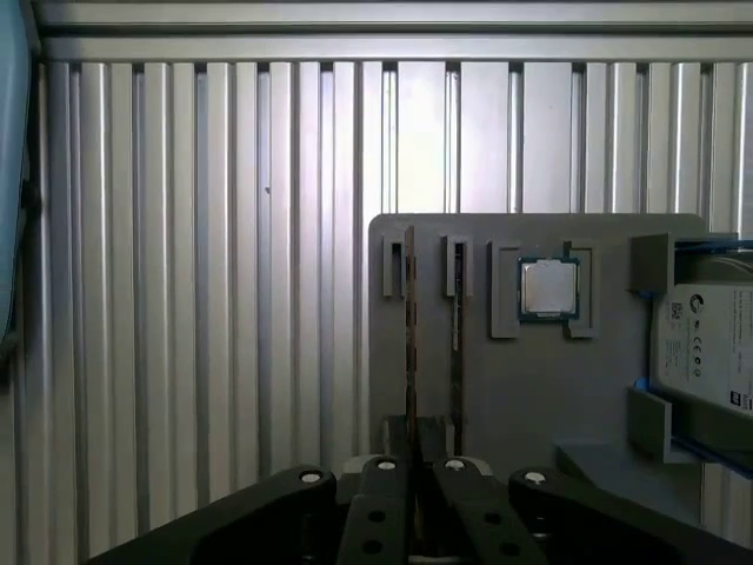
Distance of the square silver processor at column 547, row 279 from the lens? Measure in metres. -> 0.271 metres
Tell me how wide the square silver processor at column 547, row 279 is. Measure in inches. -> 1.3 inches
